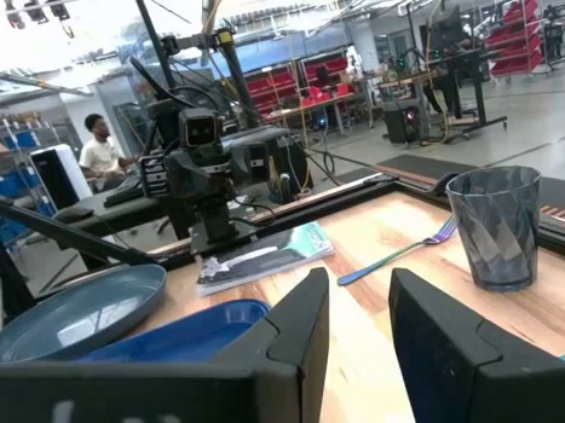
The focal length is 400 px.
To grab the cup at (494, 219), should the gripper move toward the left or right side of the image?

Right.

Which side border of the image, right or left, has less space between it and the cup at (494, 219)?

Right.

